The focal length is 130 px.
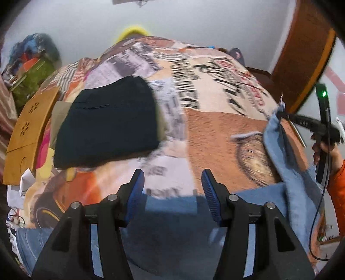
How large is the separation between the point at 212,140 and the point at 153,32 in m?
1.367

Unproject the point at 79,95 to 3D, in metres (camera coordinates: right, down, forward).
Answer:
(-0.259, -0.122, 0.287)

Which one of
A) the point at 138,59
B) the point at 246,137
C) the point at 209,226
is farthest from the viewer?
the point at 138,59

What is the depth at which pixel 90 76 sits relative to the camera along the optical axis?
42.7 cm

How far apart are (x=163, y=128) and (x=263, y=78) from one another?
218.5 centimetres

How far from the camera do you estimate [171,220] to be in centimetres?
11.7

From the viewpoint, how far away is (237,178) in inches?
7.60

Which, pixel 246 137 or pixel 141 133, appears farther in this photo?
pixel 246 137

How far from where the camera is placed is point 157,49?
47.3 cm

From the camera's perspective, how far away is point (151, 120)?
242 mm

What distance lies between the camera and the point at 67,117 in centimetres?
24.1

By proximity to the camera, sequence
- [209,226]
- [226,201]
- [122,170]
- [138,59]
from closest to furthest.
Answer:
[226,201] → [209,226] → [122,170] → [138,59]

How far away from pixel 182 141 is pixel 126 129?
102 millimetres

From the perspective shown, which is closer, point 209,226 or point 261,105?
point 209,226

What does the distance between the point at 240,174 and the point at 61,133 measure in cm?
37.4

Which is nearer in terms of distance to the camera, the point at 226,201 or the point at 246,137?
the point at 226,201

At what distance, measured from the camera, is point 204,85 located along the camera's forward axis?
0.319 meters

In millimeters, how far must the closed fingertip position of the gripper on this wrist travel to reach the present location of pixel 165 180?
54

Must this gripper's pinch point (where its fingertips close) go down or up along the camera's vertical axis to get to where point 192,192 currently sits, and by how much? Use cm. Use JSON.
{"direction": "down", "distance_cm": 3.8}

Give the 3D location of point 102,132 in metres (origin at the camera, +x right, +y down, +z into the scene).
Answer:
(-0.133, -0.012, 0.229)

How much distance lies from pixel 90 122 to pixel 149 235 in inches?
9.50

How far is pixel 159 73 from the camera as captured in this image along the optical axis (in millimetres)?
430

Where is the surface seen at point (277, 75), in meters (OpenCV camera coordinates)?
(1.688, -1.028, 1.464)

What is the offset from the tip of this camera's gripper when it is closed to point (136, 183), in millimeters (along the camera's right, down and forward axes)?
(-28, 0, -34)

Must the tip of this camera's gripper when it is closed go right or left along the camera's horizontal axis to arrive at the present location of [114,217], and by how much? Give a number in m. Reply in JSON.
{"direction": "left", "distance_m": 0.032}

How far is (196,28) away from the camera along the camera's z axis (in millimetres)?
1045

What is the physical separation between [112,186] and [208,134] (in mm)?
201
